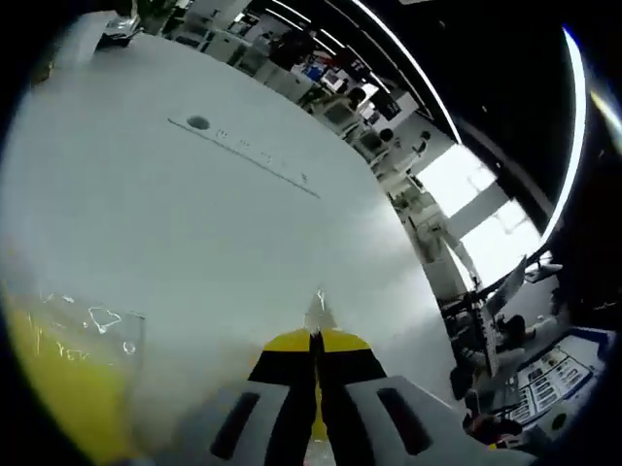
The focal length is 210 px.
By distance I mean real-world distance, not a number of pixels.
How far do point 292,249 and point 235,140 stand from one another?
20.7 centimetres

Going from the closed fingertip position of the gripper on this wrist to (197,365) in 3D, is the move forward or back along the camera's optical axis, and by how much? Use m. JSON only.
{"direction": "back", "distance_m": 0.019}

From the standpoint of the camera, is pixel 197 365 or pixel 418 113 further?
pixel 418 113

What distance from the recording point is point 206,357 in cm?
11.4

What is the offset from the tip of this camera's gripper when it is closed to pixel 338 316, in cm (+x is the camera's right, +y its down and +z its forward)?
(3.1, 4.9, 10.9)

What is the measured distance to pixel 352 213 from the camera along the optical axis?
1.453ft

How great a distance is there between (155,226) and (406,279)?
1.611 ft

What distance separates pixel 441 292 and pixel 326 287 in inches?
83.12

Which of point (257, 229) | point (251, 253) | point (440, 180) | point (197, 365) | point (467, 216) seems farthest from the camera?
point (440, 180)

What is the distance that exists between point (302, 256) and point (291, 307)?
0.073m

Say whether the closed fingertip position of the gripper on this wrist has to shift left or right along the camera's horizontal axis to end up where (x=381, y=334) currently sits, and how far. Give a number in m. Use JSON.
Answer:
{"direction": "right", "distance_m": 0.100}

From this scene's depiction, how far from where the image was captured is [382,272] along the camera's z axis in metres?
0.381

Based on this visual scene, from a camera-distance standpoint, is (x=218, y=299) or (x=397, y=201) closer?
(x=218, y=299)

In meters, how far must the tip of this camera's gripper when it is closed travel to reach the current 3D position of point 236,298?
0.076

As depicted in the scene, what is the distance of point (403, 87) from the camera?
4858 mm

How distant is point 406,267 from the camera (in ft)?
1.639

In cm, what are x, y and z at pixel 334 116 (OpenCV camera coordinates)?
(22.8, -135.7, 212.2)

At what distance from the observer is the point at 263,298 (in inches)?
7.14

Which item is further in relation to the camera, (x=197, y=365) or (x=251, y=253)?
(x=251, y=253)

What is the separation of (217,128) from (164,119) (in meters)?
0.095

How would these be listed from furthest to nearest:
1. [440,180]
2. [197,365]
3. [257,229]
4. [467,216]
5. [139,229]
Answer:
1. [440,180]
2. [467,216]
3. [257,229]
4. [139,229]
5. [197,365]

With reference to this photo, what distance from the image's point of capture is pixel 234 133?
1.008 feet

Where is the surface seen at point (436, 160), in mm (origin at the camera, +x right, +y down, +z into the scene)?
(3281, -1963, 4609)

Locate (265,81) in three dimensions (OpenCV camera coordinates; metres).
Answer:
(-0.624, -1.923, 2.021)

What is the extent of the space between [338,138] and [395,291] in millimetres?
751

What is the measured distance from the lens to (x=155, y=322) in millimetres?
102

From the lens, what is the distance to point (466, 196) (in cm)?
381.5
